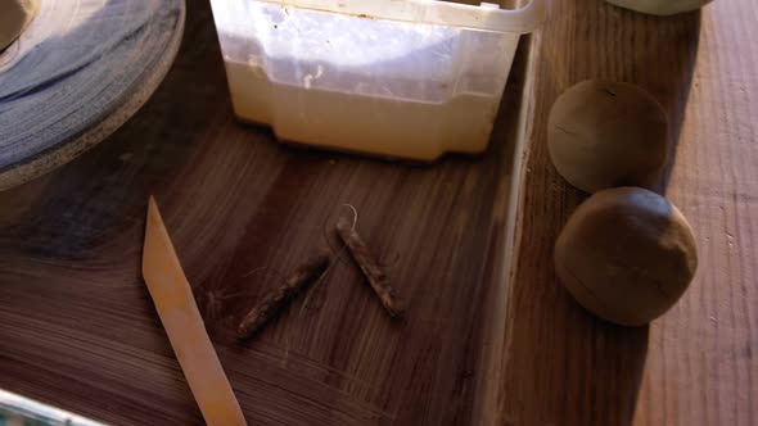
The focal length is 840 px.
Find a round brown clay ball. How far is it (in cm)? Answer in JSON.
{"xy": [626, 255], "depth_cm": 47.1}
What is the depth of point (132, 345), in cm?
60.1
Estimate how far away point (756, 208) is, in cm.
53.0
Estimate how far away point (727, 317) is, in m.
0.493
